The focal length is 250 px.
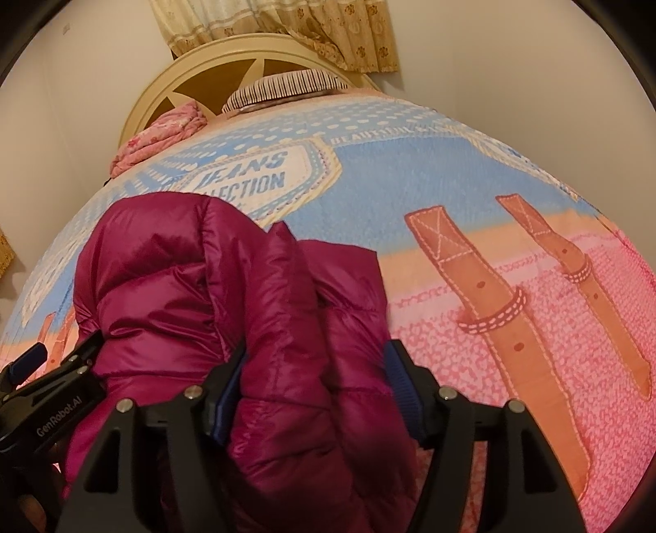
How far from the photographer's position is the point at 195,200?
0.393 feet

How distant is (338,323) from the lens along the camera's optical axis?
0.120 meters

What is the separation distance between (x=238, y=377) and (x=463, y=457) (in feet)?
0.262

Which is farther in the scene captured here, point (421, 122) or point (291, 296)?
point (421, 122)

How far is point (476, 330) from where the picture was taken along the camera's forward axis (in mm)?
135

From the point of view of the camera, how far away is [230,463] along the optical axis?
0.199ft

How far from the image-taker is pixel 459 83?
1.134 metres

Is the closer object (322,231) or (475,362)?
(475,362)

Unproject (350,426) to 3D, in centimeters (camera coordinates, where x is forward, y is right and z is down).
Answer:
(8.8, 1.2, 5.8)

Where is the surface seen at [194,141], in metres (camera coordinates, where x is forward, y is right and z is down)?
(0.786, -0.489, -0.533)

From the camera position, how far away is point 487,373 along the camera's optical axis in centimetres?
11.4

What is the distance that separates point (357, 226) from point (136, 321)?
0.622 feet

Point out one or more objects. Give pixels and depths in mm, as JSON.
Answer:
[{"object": "jacket", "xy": [287, 327], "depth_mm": 90}]

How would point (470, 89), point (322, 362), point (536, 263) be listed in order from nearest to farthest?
point (322, 362)
point (536, 263)
point (470, 89)

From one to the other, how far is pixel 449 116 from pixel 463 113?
0.121 metres

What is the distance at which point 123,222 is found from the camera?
107 mm

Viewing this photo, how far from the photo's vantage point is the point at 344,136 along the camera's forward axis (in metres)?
0.421

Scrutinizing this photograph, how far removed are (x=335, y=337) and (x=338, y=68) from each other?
63.98 inches
